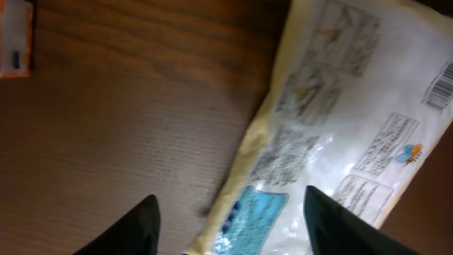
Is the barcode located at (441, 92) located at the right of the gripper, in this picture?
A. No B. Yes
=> B
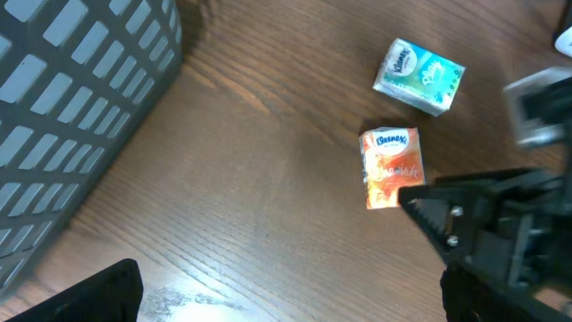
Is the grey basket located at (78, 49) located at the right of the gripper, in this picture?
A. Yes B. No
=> B
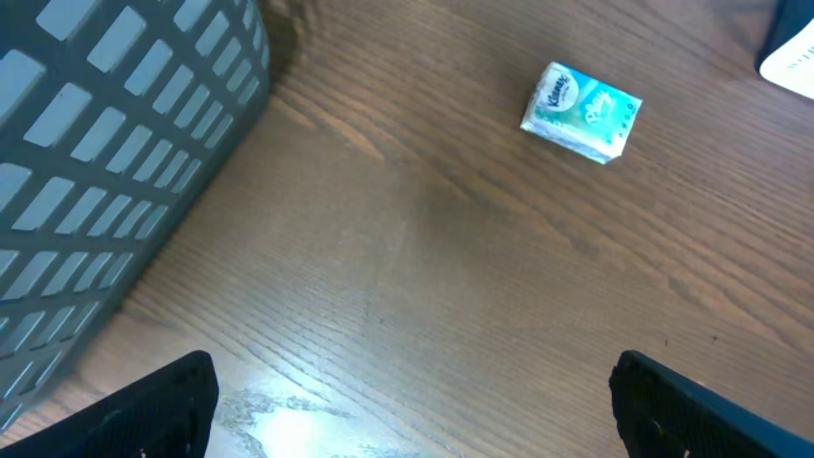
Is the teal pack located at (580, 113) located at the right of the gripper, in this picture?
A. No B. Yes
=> B
